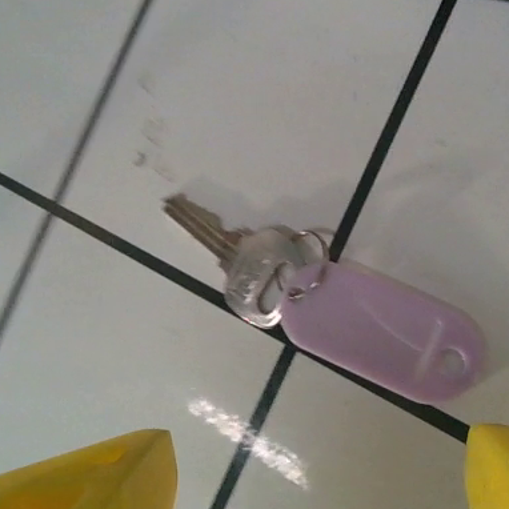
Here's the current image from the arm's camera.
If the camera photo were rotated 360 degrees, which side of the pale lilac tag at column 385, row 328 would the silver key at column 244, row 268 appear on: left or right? left
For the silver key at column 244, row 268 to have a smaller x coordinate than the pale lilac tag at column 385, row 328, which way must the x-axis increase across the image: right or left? right
